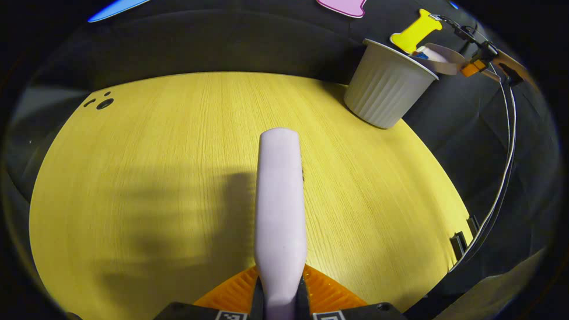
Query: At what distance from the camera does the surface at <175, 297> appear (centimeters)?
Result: The camera is 10.4 cm from the surface at <175, 297>.
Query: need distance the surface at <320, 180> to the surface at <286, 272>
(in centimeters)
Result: About 15.8 cm.
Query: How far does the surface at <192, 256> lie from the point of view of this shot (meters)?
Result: Looks like 0.140 m.
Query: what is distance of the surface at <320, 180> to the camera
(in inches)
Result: Roughly 9.5 in from the viewpoint.
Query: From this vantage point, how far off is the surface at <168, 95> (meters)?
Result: The surface at <168, 95> sits about 0.285 m away.
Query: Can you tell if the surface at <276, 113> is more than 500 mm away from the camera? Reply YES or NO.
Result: NO
